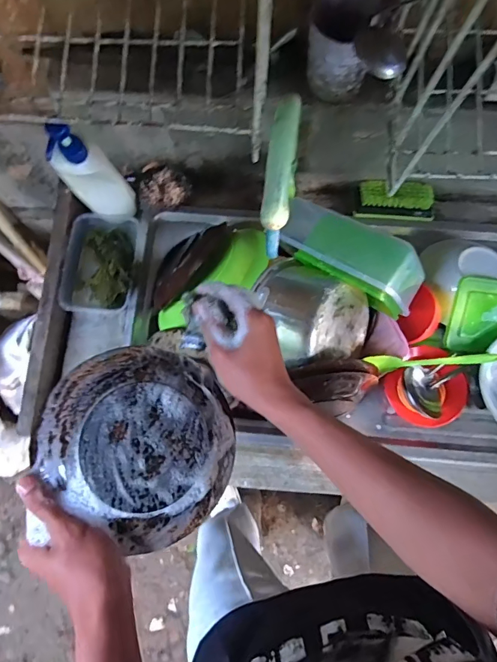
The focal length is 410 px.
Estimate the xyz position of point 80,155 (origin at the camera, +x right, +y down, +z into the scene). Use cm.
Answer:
(-23.4, -24.5, 57.7)

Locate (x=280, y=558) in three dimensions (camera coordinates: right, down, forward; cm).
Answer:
(10.7, 75.7, 137.8)

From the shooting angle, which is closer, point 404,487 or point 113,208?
point 404,487

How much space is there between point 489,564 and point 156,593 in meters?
1.374

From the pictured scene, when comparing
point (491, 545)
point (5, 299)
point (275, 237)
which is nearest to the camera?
point (491, 545)

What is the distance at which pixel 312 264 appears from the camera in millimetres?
590

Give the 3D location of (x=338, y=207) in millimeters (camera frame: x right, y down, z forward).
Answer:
(161, -221, 739)

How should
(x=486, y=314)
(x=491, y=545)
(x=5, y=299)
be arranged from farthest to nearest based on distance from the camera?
(x=5, y=299)
(x=486, y=314)
(x=491, y=545)

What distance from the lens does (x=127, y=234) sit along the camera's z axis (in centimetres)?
73.9

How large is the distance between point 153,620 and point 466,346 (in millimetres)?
1356

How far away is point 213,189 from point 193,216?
0.059m

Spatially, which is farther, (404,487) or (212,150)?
(212,150)

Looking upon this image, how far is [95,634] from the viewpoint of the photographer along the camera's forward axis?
0.321 m

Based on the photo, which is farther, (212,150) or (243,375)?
(212,150)

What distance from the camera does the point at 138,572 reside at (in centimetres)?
139.5

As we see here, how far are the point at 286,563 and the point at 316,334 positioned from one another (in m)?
1.132

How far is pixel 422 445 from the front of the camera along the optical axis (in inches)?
25.49

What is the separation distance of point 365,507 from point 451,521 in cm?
7.0

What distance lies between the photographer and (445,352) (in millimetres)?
643

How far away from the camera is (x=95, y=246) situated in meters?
0.719

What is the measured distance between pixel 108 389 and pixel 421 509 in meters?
0.295

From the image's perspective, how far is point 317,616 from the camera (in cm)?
46.6

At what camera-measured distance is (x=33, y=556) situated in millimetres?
344
